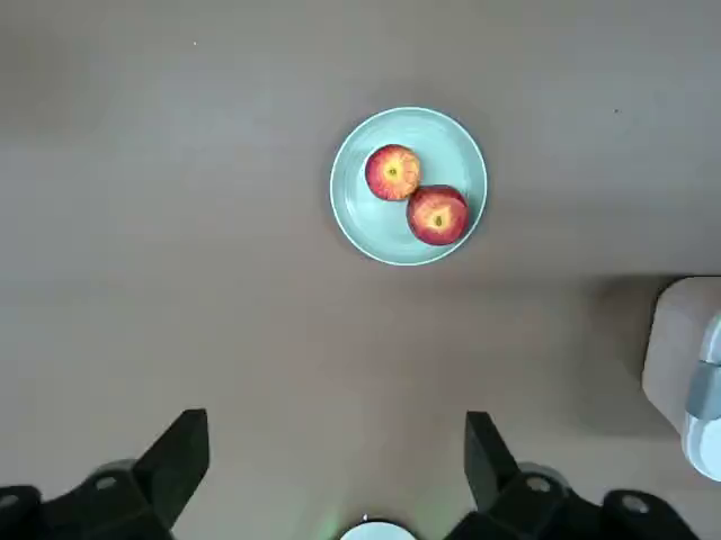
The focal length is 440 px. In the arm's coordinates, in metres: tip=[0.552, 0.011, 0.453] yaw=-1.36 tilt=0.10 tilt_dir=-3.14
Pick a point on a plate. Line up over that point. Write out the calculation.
Plate: at (357, 231)
Going straight down, the gripper lands at: (368, 239)
Error right in the image ≈ -0.015 m
Error up in the image ≈ 0.011 m
Image right, in the arm's axes = (cos(yaw), sin(yaw)) = (cos(-1.36), sin(-1.36)) = (0.209, -0.978)
Image up, in the arm's axes = (-sin(yaw), cos(yaw)) = (0.978, 0.209)
Move = error right × image right + error up × image up = -0.015 × (0.209, -0.978) + 0.011 × (0.978, 0.209) = (0.008, 0.017) m
New position = tip + move = (0.552, 0.011) + (0.008, 0.017) = (0.560, 0.028) m
Length of the move = √(0.008² + 0.017²) = 0.019 m
Lined up already (within 0.02 m)? 0.019 < 0.02, so yes
